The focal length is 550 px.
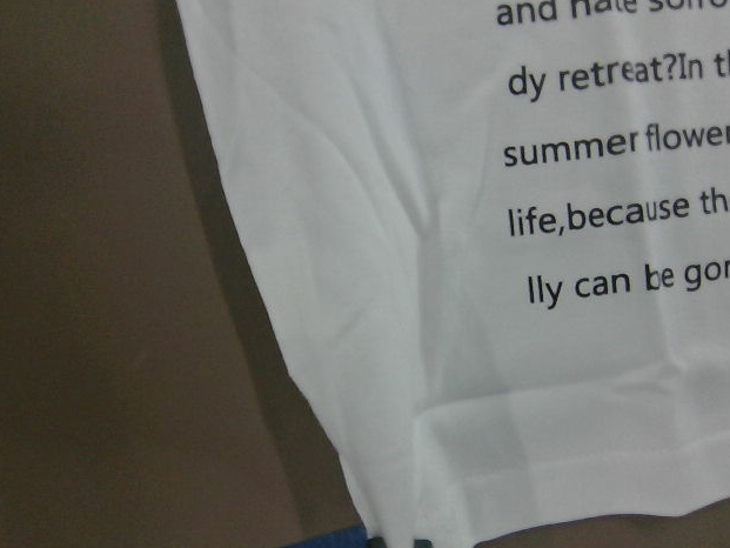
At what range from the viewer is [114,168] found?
0.549 ft

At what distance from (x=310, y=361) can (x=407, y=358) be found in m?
0.030

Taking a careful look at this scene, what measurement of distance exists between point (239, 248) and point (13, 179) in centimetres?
7.0

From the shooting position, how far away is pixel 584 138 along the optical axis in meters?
0.179

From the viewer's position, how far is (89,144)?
0.166 meters

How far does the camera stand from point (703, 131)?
0.184m

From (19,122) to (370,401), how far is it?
0.135 meters

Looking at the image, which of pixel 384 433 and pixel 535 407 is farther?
pixel 535 407

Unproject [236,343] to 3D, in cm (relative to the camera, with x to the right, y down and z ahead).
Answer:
(-4.1, 2.2, 17.4)

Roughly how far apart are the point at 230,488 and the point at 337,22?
15.1 cm

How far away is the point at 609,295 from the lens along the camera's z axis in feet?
0.600

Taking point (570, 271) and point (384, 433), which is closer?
point (384, 433)

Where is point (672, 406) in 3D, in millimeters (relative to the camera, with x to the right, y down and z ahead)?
(106, 46, 188)

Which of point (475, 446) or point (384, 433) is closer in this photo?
point (384, 433)

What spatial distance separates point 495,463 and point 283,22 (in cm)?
15.7

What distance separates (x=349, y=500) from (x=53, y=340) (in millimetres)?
107

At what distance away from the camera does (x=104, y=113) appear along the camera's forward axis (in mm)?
166

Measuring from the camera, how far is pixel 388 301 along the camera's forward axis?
0.170 meters

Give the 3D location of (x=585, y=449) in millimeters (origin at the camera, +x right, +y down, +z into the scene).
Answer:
(75, 60, 187)

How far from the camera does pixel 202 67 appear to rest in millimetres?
166

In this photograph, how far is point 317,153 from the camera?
16.8 cm
